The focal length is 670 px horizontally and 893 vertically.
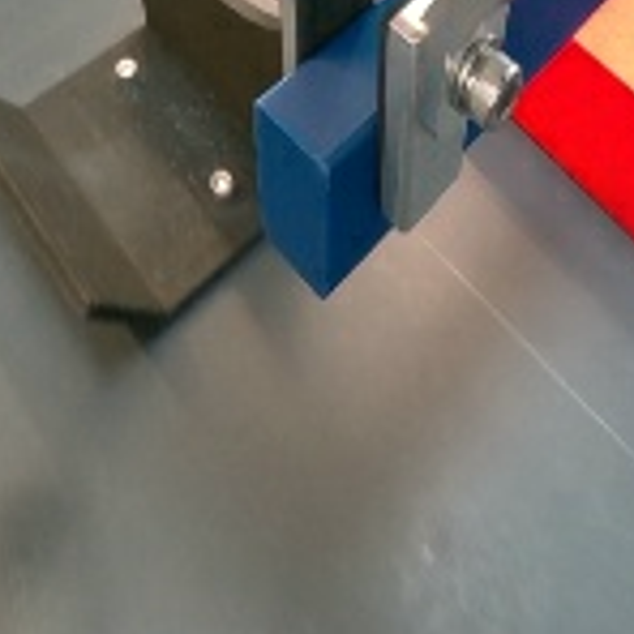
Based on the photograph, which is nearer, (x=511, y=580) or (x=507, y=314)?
(x=511, y=580)

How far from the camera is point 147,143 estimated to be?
30.5cm

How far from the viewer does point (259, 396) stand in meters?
0.259

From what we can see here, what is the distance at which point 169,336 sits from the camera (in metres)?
0.271

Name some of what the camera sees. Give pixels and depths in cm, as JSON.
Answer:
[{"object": "bar", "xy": [327, 134], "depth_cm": 13.6}]

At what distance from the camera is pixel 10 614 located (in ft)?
0.743

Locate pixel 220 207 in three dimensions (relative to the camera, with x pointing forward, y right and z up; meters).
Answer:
(0.289, -0.041, 0.036)

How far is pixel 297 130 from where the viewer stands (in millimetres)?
138

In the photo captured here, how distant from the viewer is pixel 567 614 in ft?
0.732

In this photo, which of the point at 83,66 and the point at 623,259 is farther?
the point at 83,66

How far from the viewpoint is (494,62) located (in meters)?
0.113

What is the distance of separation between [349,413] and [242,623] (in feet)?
0.224

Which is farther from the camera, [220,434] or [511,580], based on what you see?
[220,434]

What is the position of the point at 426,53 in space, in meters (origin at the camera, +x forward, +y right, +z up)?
(0.116, 0.019, 0.035)

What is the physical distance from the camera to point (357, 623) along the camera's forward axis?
0.223 metres

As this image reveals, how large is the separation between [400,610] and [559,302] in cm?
11.8

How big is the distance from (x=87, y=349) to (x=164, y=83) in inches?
4.30

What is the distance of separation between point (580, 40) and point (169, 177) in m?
0.181
